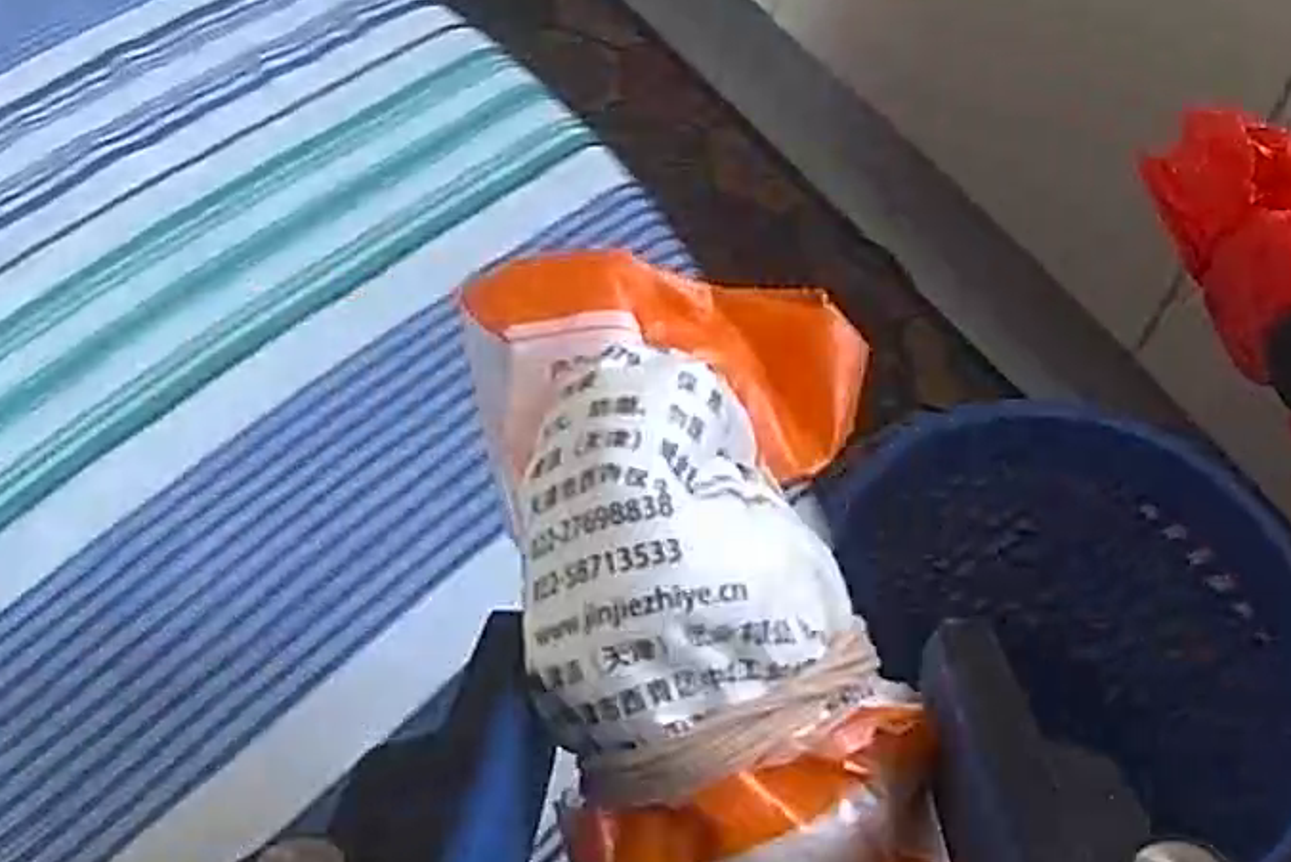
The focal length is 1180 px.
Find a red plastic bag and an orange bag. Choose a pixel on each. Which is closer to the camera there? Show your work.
Red plastic bag: pixel (1280, 222), depth ≈ 17.0 cm
Orange bag: pixel (749, 834), depth ≈ 10.0 cm
Depths: 10.0 < 17.0
Answer: orange bag
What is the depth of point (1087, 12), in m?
0.689
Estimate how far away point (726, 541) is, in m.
0.111
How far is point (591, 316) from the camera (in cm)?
12.8
